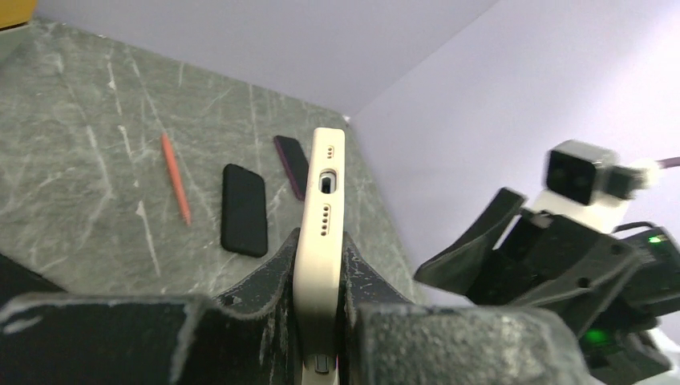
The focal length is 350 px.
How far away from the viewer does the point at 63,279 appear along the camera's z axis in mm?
334

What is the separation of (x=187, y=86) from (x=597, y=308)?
0.617 meters

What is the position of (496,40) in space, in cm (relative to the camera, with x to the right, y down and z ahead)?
(36.8, -36.0, 80.1)

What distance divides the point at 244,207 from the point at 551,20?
749 mm

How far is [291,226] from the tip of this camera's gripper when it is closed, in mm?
468

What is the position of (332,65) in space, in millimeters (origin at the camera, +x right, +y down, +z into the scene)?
(-15, -293, 783)

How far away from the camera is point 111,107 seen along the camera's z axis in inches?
18.16

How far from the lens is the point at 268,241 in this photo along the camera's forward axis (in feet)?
1.813

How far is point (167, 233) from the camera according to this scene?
436 millimetres

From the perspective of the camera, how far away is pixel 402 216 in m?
0.936

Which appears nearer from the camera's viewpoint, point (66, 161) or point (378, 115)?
point (66, 161)

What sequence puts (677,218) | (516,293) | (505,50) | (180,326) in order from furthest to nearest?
1. (505,50)
2. (677,218)
3. (516,293)
4. (180,326)

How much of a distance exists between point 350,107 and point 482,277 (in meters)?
0.763

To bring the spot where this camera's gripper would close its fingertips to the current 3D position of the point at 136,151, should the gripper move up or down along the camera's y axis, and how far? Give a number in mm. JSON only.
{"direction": "up", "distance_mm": 75}

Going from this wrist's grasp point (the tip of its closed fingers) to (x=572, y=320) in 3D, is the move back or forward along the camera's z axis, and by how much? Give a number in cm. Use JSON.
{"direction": "forward", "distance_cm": 8.5}

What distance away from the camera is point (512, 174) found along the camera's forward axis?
0.779m

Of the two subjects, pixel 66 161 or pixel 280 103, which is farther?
pixel 280 103

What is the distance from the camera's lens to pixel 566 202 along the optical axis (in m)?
0.286

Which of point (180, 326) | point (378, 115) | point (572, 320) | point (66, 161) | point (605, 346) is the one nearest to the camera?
point (180, 326)

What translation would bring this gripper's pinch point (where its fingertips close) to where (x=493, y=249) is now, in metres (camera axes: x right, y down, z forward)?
(0.138, 0.029, 0.145)

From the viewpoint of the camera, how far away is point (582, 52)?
2.312 ft

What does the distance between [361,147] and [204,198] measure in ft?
1.952

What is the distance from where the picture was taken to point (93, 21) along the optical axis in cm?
48.5

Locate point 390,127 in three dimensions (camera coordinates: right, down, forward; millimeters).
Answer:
(143, -185, 959)

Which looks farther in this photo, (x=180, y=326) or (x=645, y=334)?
(x=645, y=334)

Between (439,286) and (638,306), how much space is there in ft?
0.597

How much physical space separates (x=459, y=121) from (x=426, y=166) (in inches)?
5.37
